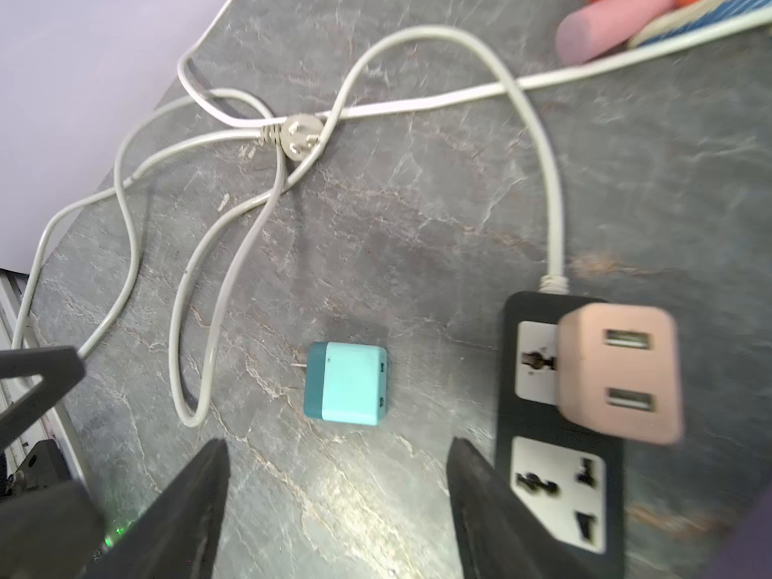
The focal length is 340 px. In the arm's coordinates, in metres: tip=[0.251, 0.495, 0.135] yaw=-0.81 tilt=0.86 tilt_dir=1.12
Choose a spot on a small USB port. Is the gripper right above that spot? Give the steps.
Small USB port: pixel (623, 398)
Going straight down, the gripper lands at: (411, 418)
Offset right in the image ≈ 0.083 m
Offset up in the image ≈ 0.013 m
Image right, in the arm's axes = (cos(yaw), sin(yaw)) = (cos(-0.81), sin(-0.81)) = (0.689, -0.724)
Image up, in the arm's axes = (-sin(yaw), cos(yaw)) = (0.724, 0.689)
Move = offset right × image right + offset up × image up = 0.083 × (0.689, -0.724) + 0.013 × (0.724, 0.689) = (0.067, -0.051) m
New position = tip + move = (0.251, 0.495) + (0.067, -0.051) = (0.318, 0.444) m
Length of the move = √(0.067² + (-0.051)²) = 0.084 m
Lined up (within 0.02 m)? 0.084 ≥ 0.02, so no
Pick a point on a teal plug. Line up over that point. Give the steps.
Teal plug: pixel (346, 369)
Going straight down, the gripper lands at: (411, 418)
Offset right in the image ≈ -0.030 m
Offset up in the image ≈ 0.026 m
Image right, in the arm's axes = (cos(yaw), sin(yaw)) = (cos(-0.81), sin(-0.81)) = (0.689, -0.724)
Image up, in the arm's axes = (-sin(yaw), cos(yaw)) = (0.724, 0.689)
Move = offset right × image right + offset up × image up = -0.030 × (0.689, -0.724) + 0.026 × (0.724, 0.689) = (-0.002, 0.040) m
New position = tip + move = (0.251, 0.495) + (-0.002, 0.040) = (0.249, 0.535) m
Length of the move = √((-0.002)² + 0.040²) = 0.040 m
Lined up to begin with (within 0.02 m)? 0.040 ≥ 0.02, so no
